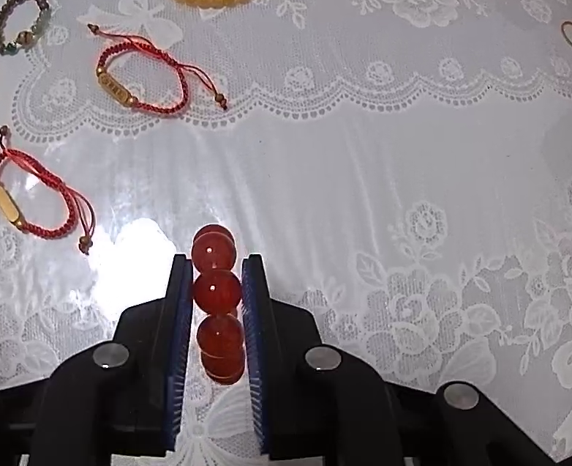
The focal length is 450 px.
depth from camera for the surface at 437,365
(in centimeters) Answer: It's roughly 24.5 cm from the lens.
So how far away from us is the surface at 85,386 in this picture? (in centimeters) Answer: Approximately 6.5 cm.
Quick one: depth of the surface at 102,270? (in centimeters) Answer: It's about 24.6 cm away.
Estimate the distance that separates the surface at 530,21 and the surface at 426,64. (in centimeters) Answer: My estimate is 12.9 cm.
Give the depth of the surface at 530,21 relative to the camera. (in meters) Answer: Estimated at 0.317 m.
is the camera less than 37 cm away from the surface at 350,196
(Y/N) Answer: Y
